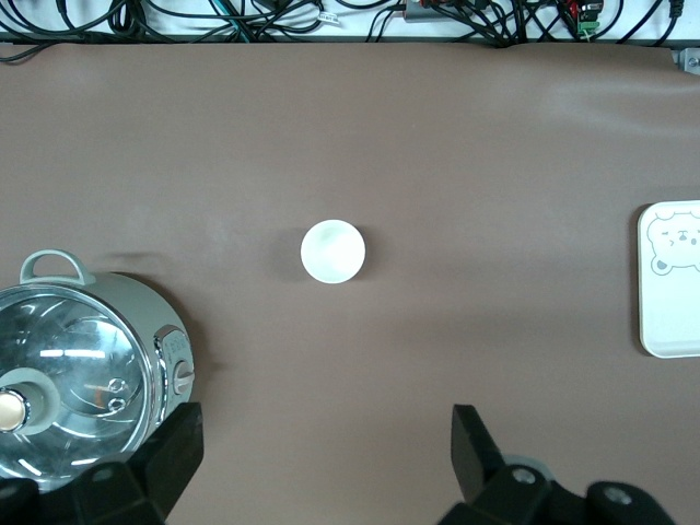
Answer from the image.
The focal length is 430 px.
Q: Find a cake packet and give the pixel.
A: I'd need a view that shows the cake packet, and this one doesn't.
Q: Find the shiny lid. Give the pixel, then the depth in cm.
A: (82, 377), 52 cm
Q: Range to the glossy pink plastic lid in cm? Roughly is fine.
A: I'd need a view that shows the glossy pink plastic lid, and this one doesn't.
Q: The surface at (508, 30) is how far from the surface at (339, 435) in cm? Roughly is fine.
A: 62 cm.
